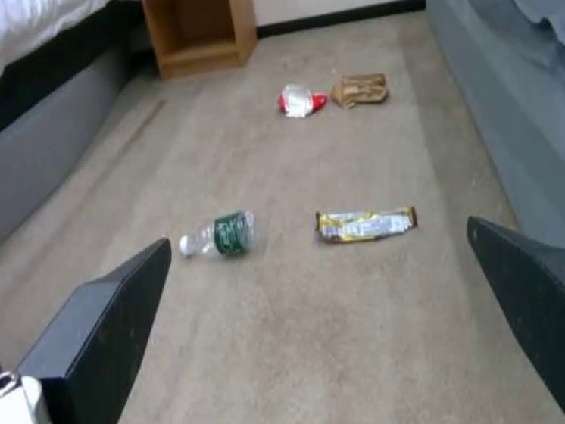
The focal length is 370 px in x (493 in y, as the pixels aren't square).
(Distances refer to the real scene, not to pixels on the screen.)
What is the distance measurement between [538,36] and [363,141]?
51.5cm

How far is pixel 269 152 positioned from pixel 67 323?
994mm

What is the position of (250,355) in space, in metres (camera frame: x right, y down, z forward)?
(-0.052, 0.174, 0.612)

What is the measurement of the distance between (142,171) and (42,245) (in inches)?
11.85

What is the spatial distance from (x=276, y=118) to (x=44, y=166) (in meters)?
0.71

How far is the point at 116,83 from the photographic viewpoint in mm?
1634

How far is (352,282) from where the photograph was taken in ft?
2.21

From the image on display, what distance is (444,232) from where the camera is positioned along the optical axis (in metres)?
0.71

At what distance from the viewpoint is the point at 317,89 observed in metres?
1.31

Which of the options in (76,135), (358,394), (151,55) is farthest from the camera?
(151,55)

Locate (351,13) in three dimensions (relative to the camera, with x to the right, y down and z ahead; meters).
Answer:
(0.334, -0.718, 1.769)

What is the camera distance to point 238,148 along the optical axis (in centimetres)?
111.8

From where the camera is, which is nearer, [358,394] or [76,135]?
[358,394]

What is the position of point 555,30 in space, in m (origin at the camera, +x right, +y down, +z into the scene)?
(0.351, -0.175, 0.464)

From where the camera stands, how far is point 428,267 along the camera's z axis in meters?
0.66

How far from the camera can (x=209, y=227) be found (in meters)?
0.82

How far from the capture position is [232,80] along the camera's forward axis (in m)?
1.54

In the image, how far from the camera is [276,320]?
649 mm

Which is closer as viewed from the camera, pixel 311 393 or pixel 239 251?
pixel 311 393

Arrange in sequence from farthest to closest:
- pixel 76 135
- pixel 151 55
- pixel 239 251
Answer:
pixel 151 55
pixel 76 135
pixel 239 251

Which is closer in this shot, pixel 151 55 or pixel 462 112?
pixel 462 112

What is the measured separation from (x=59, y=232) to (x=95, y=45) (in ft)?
2.20

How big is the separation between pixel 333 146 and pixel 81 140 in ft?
2.92
